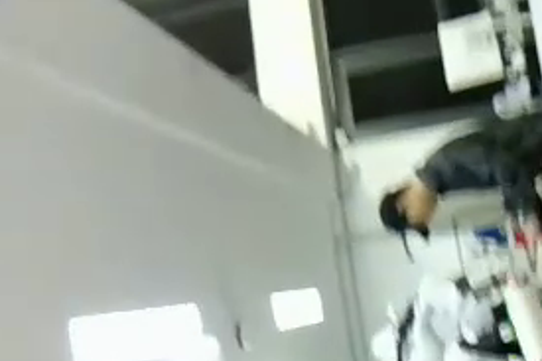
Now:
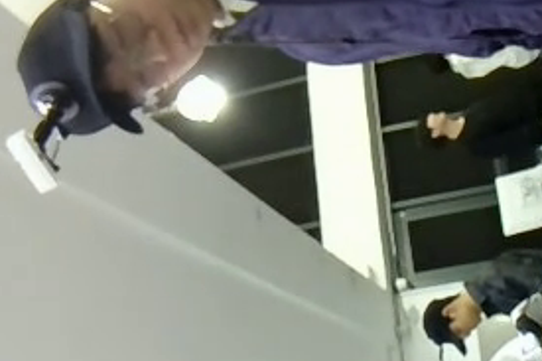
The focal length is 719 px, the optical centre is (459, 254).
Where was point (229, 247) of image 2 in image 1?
[165, 109]
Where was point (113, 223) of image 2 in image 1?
[43, 92]
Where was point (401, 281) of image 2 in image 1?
[340, 133]
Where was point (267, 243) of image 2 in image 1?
[203, 103]
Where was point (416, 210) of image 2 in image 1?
[355, 57]
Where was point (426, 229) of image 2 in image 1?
[366, 79]
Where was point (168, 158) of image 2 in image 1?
[99, 20]
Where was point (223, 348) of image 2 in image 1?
[162, 213]
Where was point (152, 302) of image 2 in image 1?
[87, 171]
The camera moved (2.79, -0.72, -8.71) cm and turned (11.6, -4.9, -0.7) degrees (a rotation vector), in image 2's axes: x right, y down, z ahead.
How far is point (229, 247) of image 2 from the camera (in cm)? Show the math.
In image 1: (165, 109)
Lens distortion: too large to triangulate
Estimated depth ≈ 357.3 cm
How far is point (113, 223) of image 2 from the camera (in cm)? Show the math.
In image 1: (43, 92)
Lens distortion: too large to triangulate
Estimated depth ≈ 256.6 cm
